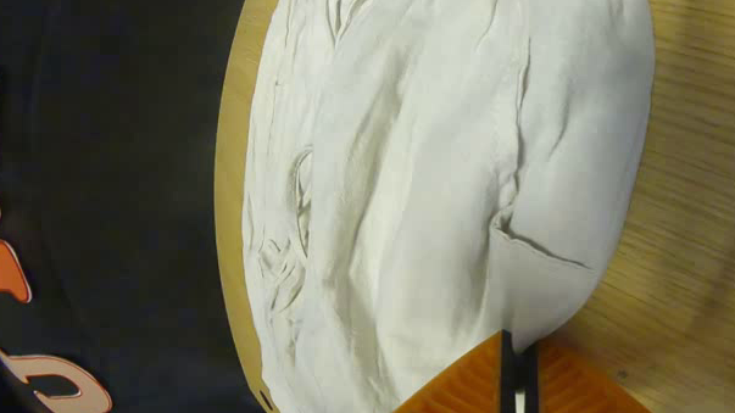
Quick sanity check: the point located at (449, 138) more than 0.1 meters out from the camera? yes
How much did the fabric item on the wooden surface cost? I can't tell its price from the photo.
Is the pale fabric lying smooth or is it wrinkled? The fabric is wrinkled, with creases and folds across it.
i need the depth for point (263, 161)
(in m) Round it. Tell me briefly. The camera is 0.34 meters from point (263, 161).
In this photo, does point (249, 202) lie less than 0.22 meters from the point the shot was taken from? no
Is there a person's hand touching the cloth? No, there is no hand in view.
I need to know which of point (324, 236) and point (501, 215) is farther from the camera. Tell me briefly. point (324, 236)
